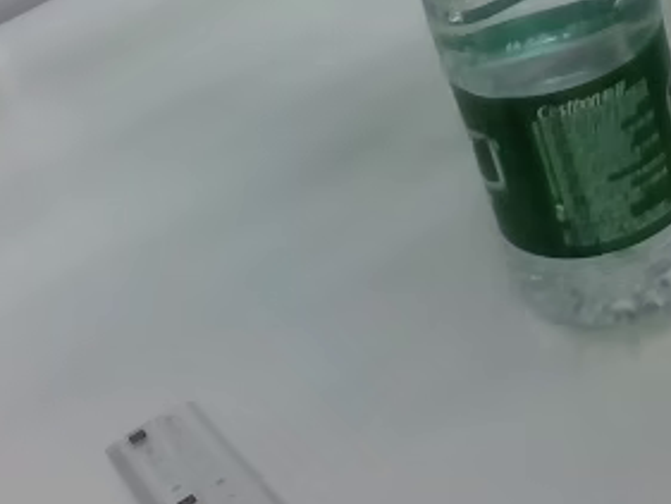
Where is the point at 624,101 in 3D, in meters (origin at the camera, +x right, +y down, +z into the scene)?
(0.075, -0.039, 0.373)

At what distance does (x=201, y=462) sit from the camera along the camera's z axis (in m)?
0.43

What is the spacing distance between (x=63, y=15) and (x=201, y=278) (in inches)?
13.42

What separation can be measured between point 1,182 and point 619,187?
353mm

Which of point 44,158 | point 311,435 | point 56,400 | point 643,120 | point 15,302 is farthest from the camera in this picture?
point 44,158

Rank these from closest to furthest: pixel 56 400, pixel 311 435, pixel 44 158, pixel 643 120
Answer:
pixel 643 120, pixel 311 435, pixel 56 400, pixel 44 158

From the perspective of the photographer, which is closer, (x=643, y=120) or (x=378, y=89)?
(x=643, y=120)

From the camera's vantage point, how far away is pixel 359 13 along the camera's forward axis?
66.9cm

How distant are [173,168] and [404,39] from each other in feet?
0.38

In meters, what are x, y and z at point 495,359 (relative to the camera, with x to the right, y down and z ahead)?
(0.047, 0.031, 0.424)

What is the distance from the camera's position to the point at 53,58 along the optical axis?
0.76 m

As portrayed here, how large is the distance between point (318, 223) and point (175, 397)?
90mm

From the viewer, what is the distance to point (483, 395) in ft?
1.35

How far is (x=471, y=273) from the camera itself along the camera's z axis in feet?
1.52

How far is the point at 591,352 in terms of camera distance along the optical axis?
41.0 cm

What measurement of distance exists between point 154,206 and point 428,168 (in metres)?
0.12

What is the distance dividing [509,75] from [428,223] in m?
0.13

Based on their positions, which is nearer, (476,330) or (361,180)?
(476,330)

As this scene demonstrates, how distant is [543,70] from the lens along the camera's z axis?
37.0cm

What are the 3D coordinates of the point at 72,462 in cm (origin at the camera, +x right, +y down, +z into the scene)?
(-8.1, 6.4, 46.2)

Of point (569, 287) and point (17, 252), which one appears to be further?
point (17, 252)

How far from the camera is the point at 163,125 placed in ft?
2.12

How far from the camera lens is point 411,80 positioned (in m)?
0.59
